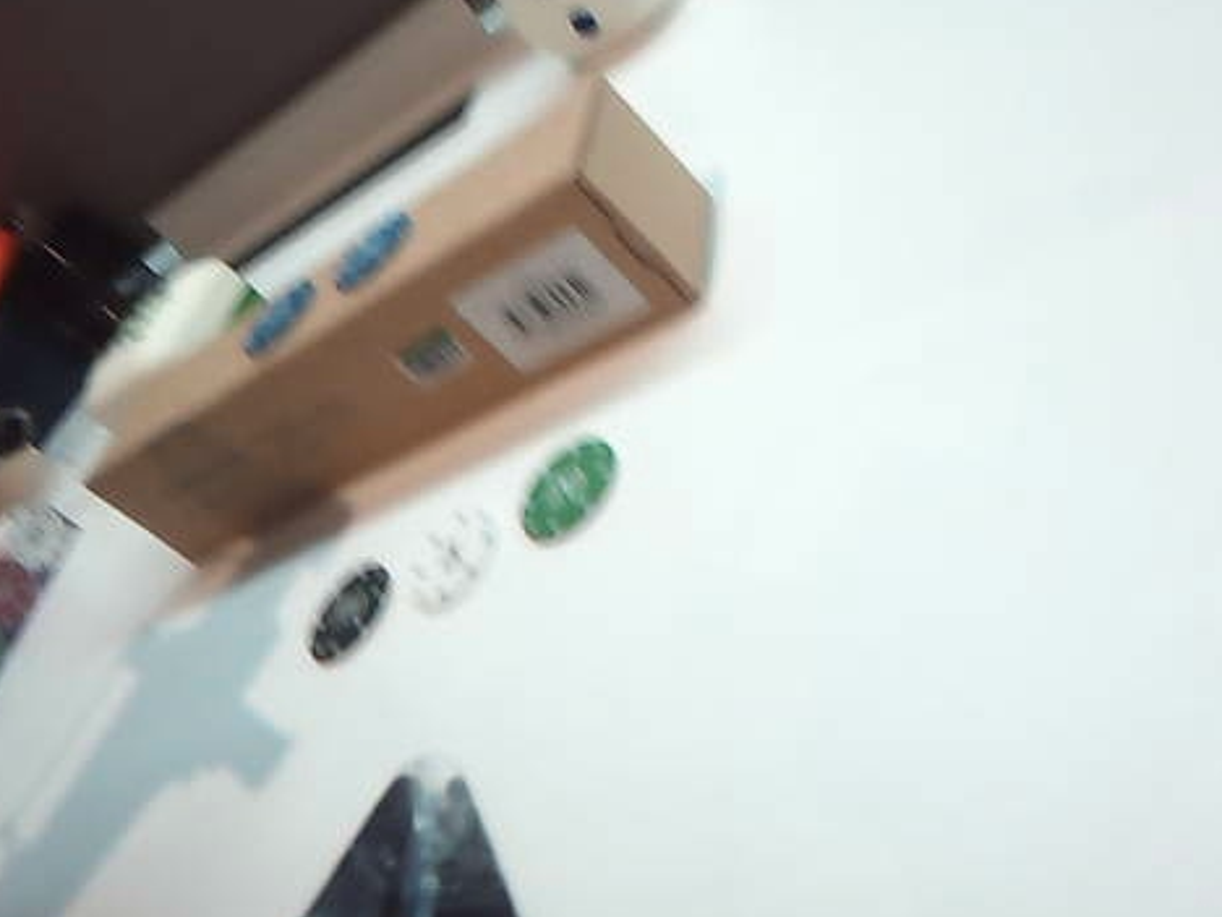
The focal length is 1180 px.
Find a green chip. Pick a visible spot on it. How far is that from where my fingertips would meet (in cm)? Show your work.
Where the fingertips would meet: at (429, 780), depth ≈ 9.6 cm
Green chip: at (573, 484), depth ≈ 37.7 cm
Ahead = object depth - fingertip depth = 37.7 - 9.6 = 28.1 cm
Right of the fingertips ≈ 1.9 cm
Down from the fingertips ≈ 1.6 cm
Total distance = √(ahead² + right² + down²) = √(28.1² + 1.9² + 1.6²) = 28.2 cm
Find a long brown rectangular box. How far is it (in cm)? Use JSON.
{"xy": [567, 241], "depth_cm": 38.8}
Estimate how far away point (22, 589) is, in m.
0.677
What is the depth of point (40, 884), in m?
0.452
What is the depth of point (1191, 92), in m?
0.303
